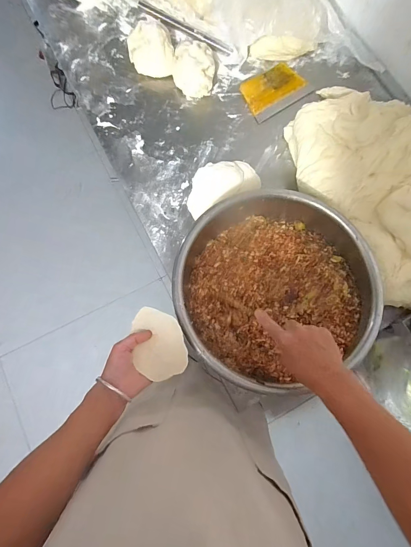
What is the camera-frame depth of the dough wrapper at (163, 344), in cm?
51.0
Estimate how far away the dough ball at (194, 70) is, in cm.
81.8
